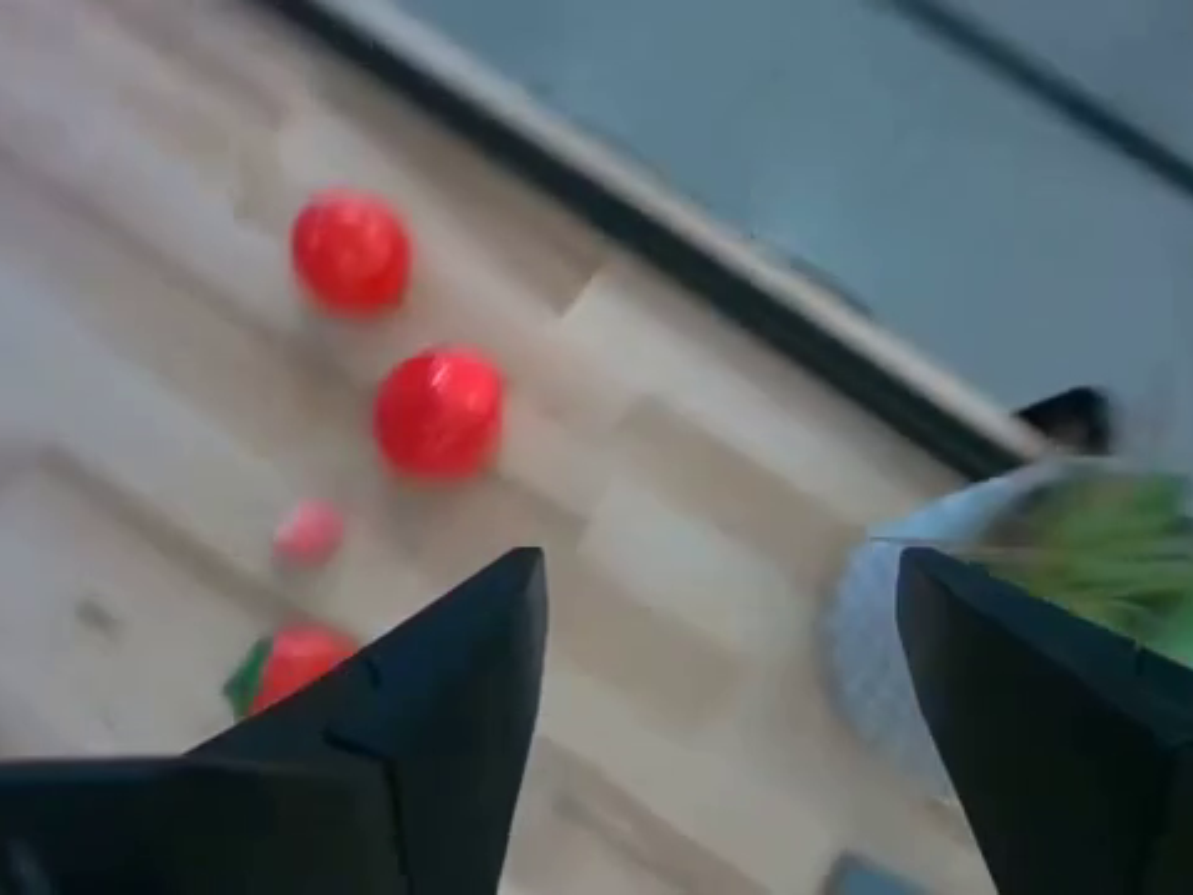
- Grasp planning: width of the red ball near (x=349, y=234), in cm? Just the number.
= 5.3
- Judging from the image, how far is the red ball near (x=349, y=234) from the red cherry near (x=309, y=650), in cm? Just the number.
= 17.9
